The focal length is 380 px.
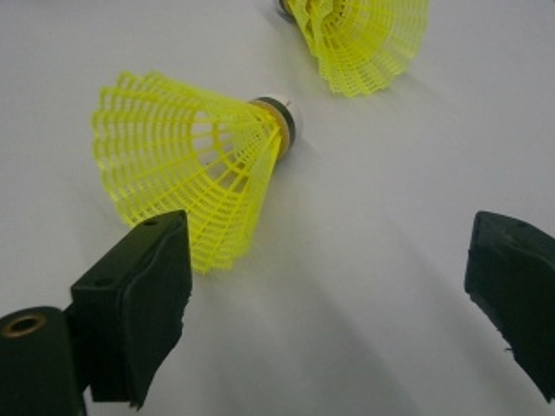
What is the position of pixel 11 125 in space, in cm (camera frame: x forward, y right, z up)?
(16.8, -11.5, 3.6)

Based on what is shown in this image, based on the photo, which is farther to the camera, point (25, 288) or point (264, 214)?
point (264, 214)

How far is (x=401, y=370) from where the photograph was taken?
0.120 metres

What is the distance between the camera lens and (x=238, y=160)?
6.33 inches

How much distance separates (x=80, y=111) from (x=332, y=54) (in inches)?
5.33

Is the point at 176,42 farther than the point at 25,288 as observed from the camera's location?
Yes

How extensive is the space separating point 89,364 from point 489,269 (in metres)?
0.085

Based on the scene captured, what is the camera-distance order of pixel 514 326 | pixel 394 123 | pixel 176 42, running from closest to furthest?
pixel 514 326 → pixel 394 123 → pixel 176 42

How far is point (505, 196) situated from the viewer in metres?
0.174

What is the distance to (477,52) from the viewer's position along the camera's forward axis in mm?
259

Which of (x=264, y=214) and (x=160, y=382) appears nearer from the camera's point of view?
(x=160, y=382)

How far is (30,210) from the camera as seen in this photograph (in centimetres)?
14.2

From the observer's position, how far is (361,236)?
0.495 feet

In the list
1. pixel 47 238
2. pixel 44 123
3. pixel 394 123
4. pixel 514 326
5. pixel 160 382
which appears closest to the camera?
pixel 514 326

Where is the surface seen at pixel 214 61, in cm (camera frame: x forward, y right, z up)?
(21.5, -3.6, 8.3)

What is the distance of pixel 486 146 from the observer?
19.5 cm

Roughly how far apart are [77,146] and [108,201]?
1.38 inches

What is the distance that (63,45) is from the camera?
0.209 meters

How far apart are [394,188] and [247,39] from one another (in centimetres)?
13.6

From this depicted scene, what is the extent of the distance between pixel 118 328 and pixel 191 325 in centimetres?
6.2

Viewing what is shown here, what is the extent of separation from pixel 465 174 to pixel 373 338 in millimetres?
101

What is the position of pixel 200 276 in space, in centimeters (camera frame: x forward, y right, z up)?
(13.3, -2.7, -2.4)

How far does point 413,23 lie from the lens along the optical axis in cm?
20.2
